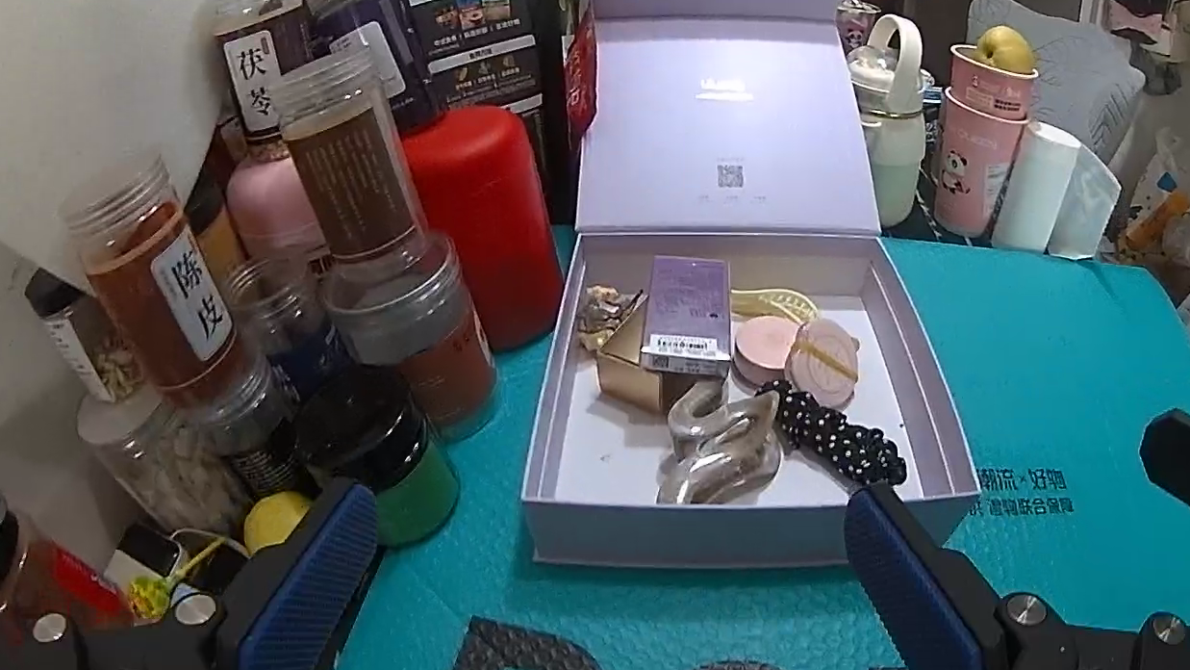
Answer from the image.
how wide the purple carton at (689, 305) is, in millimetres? 51 millimetres
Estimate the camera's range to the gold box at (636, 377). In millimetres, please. 342 millimetres
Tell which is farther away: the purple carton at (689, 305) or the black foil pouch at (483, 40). The black foil pouch
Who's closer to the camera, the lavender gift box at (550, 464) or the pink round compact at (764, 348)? The lavender gift box
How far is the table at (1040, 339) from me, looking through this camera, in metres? 0.372 metres
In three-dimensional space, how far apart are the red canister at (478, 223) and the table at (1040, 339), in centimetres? 42.6 centimetres
